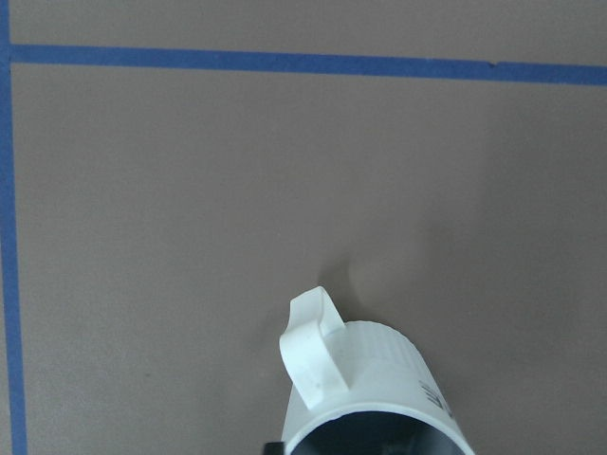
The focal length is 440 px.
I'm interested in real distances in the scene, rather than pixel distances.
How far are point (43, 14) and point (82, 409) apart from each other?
23.1 centimetres

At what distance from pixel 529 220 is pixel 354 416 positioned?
145 millimetres

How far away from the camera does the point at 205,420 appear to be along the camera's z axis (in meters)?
0.268

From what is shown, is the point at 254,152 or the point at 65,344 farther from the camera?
the point at 65,344

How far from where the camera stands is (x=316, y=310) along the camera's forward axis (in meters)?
0.199

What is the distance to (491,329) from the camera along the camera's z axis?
9.94 inches

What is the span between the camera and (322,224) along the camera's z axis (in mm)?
249

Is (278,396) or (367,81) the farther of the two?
(278,396)

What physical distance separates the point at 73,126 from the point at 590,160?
285 mm

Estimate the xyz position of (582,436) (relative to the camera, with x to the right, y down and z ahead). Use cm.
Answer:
(16.5, 12.2, 25.8)

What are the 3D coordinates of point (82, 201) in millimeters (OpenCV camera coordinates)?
(-127, -16, 253)

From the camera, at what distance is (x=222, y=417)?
0.878ft

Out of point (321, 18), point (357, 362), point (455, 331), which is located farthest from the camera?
point (455, 331)

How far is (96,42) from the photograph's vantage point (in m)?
0.241

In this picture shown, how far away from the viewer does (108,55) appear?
0.242 m

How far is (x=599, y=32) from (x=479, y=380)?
0.200 m

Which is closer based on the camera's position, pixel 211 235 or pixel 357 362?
pixel 357 362

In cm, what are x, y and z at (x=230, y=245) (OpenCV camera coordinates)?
(-4.2, 0.9, 25.3)

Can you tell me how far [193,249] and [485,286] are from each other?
16.8 cm

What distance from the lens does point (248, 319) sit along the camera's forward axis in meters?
0.259

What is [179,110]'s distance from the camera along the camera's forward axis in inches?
9.60

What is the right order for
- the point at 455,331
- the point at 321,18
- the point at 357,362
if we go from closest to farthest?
the point at 357,362 → the point at 321,18 → the point at 455,331

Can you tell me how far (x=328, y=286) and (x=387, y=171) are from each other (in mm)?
73
